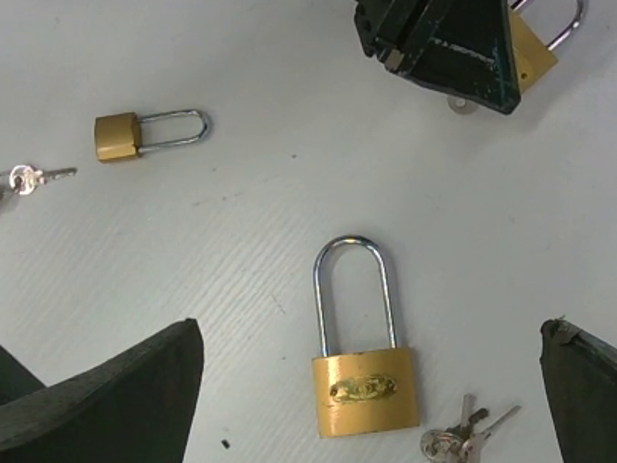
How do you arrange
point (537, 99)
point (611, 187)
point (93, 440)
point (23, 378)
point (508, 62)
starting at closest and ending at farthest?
point (93, 440), point (508, 62), point (611, 187), point (537, 99), point (23, 378)

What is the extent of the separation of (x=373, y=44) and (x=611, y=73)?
170 mm

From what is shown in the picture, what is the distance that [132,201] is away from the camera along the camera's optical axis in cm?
39.9

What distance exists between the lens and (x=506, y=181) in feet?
1.140

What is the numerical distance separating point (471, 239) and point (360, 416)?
12.1 centimetres

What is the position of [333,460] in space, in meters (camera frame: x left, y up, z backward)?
(-0.014, -0.132, -0.334)

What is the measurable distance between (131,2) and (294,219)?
0.198 m

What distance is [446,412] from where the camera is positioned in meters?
0.326

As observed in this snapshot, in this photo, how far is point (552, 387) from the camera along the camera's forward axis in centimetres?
13.3

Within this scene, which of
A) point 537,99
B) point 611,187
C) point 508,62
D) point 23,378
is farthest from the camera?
point 23,378

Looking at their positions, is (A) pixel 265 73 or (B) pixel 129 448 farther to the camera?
(A) pixel 265 73

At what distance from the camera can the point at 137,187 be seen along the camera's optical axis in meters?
0.401

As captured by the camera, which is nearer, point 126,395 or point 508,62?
point 126,395

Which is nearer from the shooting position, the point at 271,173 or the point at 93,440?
the point at 93,440

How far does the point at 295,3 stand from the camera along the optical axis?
15.95 inches

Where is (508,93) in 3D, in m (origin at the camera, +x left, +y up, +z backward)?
(-0.110, 0.076, -0.321)

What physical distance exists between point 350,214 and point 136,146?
0.479 ft

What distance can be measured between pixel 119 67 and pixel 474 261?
27.1 centimetres

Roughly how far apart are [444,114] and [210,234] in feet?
0.538

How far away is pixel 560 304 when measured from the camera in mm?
325

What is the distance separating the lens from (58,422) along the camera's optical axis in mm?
87

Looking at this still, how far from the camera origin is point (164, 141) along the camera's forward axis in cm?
40.3

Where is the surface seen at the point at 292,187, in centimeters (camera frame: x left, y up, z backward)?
(0.9, 2.7, -37.7)
